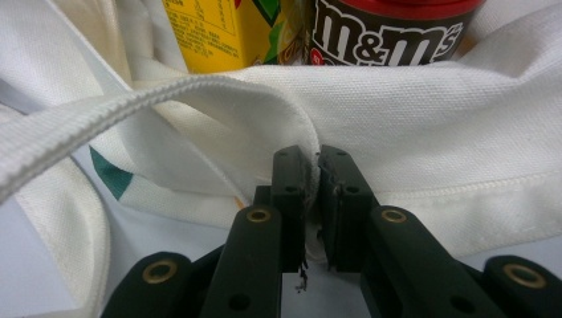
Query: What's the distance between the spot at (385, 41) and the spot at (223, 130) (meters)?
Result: Just about 0.061 m.
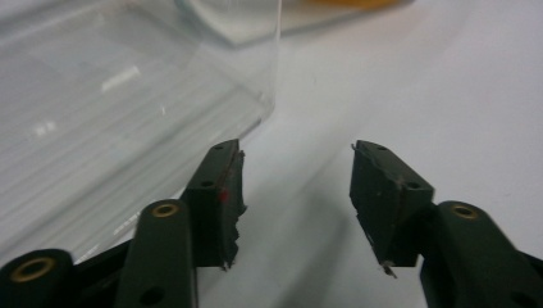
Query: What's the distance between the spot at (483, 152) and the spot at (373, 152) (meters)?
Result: Just about 0.091 m.
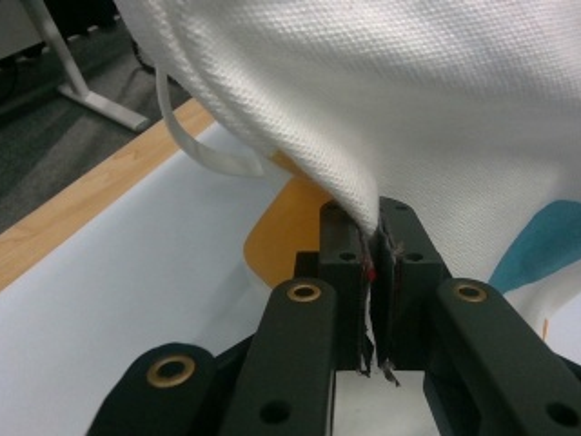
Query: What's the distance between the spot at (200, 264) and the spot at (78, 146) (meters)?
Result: Just about 1.365 m.
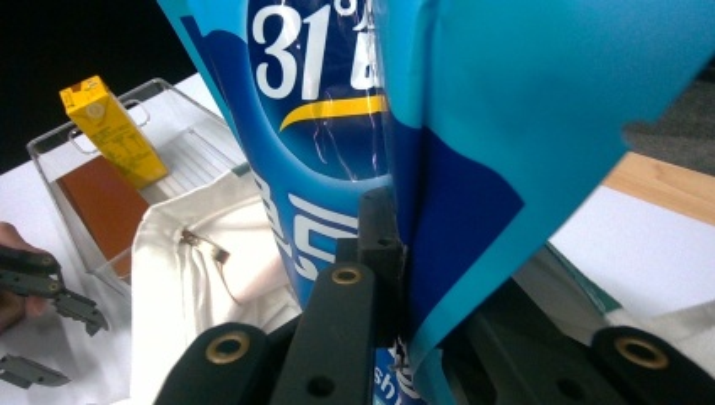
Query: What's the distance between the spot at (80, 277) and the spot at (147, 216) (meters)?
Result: Just about 0.190 m.
